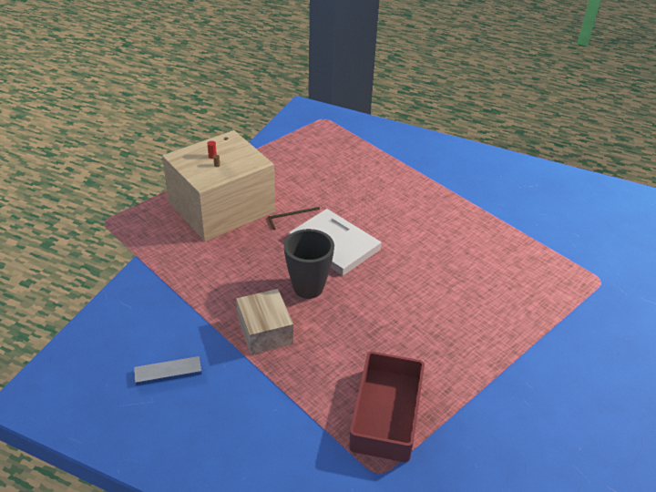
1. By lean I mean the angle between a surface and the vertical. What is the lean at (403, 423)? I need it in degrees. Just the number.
90
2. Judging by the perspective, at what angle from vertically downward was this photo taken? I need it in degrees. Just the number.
49
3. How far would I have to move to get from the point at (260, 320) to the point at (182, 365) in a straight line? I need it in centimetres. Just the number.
8.6
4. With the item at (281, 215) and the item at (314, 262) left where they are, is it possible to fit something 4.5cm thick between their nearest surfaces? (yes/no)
yes
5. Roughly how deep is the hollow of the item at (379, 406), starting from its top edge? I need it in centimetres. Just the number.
2.3
